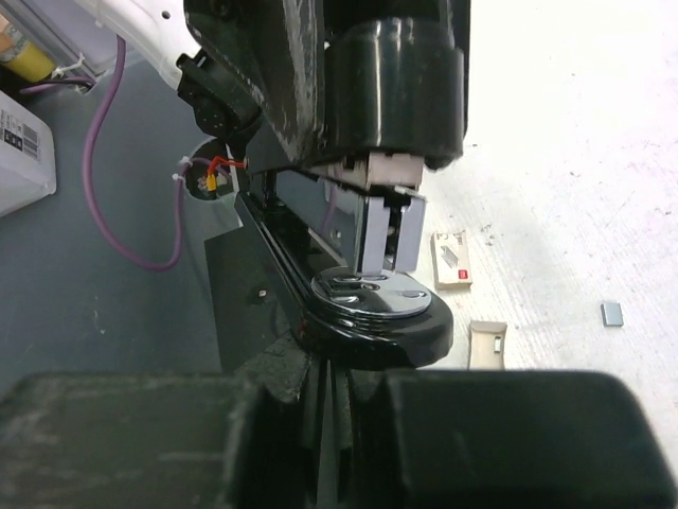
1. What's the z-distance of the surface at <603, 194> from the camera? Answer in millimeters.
384 millimeters
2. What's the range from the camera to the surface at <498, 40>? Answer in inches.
19.1 inches
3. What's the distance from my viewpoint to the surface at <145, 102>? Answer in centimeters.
59.6 centimeters
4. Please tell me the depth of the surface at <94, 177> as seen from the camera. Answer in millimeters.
559 millimeters
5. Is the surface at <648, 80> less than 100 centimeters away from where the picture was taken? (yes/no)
Yes
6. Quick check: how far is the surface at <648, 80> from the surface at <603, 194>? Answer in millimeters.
144 millimeters
